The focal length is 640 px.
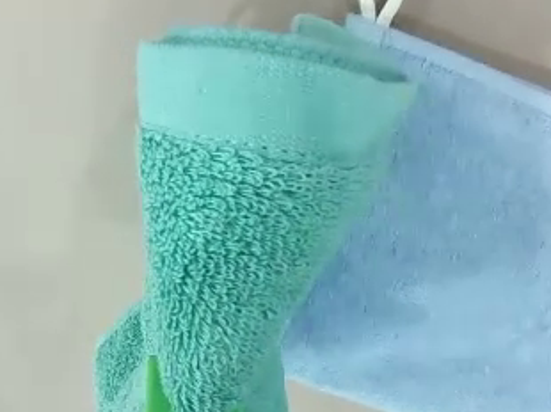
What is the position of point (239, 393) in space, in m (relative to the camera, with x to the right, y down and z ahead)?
(-0.007, 0.037, 0.125)

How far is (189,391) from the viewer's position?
0.124 meters

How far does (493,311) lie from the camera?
11.24 inches

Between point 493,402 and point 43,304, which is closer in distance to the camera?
point 493,402

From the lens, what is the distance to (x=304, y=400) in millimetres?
352

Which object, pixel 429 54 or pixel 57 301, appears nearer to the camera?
pixel 429 54

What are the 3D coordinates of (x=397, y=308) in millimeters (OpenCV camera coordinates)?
(58, 47, 296)

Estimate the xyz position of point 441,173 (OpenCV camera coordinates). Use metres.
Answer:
(0.073, -0.015, 0.277)

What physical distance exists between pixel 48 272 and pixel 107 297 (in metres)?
0.042

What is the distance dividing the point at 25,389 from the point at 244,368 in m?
0.346

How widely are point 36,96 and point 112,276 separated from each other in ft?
0.366

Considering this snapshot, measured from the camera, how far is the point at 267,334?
0.126 m

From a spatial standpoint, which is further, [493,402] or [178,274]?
[493,402]

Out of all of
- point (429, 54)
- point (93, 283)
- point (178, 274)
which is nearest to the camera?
point (178, 274)

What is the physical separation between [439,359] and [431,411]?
0.032 m

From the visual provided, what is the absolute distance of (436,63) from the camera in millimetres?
267

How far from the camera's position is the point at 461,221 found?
279 millimetres

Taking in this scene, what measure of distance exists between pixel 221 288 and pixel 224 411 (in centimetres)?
2.5

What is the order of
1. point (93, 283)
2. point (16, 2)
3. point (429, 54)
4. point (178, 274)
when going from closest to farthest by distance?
point (178, 274) → point (429, 54) → point (16, 2) → point (93, 283)

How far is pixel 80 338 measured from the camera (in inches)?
15.00

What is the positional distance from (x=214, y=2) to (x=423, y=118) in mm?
112

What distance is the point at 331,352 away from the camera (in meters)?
0.307

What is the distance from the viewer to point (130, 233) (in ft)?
1.141
